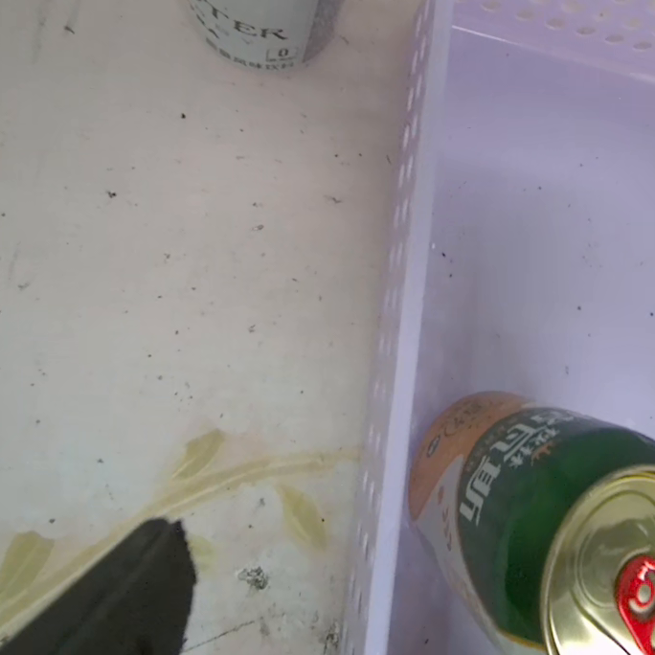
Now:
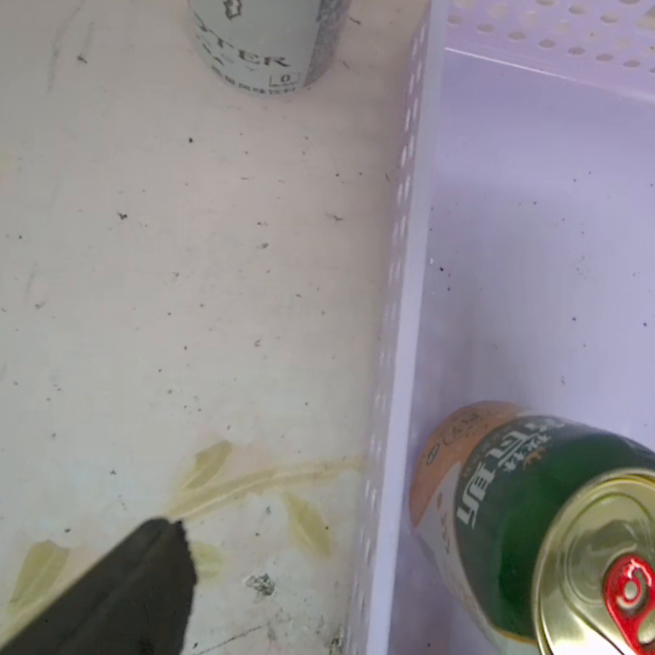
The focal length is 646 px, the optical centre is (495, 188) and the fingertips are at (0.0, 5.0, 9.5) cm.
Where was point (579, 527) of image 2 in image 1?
[590, 526]
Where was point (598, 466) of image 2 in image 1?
[610, 463]
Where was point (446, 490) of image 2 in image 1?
[448, 484]
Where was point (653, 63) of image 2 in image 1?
out of view
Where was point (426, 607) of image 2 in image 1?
[424, 601]
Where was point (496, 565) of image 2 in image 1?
[502, 565]
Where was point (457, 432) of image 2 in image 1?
[459, 423]
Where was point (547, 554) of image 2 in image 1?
[557, 555]
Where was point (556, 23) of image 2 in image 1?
[566, 0]
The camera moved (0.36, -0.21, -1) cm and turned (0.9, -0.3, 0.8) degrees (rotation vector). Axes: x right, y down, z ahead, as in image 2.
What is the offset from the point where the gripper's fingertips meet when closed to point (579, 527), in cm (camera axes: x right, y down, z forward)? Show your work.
In image 1: (590, 526)
Lens distortion: small
Corrected for the turn = (590, 526) rotated by (-0.9, 0.3, -0.8) degrees = (599, 538)
Shift in x = 599 − 579 = 20 px
Pixels from centre = 599 − 495 = 104 px
Depth = (focal length × move right − pixels from centre × move ahead) / shift = (646 × 0.36 − 104 × (-1)) / 20 = (232.56 − (-104)) / 20 = 336.56 / 20 = 16.8 cm
Right of the camera ≈ 2.2 cm
Down from the camera ≈ 8.3 cm
From the fingertips = (right, down, depth) − fingertips = (2.2, 8.3, 16.8) − (0.0, 5.0, 9.5) = (2.2, 3.3, 7.3) cm
Between the fingers? no
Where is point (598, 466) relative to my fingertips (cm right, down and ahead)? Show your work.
In image 1: (610, 463)
Lens distortion: small
Corrected for the turn = (610, 463) rotated by (-0.9, 0.3, -0.8) degrees = (618, 474)
Shift in x = 618 − 598 = 20 px
Pixels from centre = 618 − 495 = 123 px
Depth = (focal length × move right − pixels from centre × move ahead) / shift = (646 × 0.36 − 123 × (-1)) / 20 = (232.56 − (-123)) / 20 = 355.56 / 20 = 17.8 cm
Right of the camera ≈ 2.8 cm
Down from the camera ≈ 7.2 cm
From the fingertips = (right, down, depth) − fingertips = (2.8, 7.2, 17.8) − (0.0, 5.0, 9.5) = (2.8, 2.2, 8.3) cm
Between the fingers? no
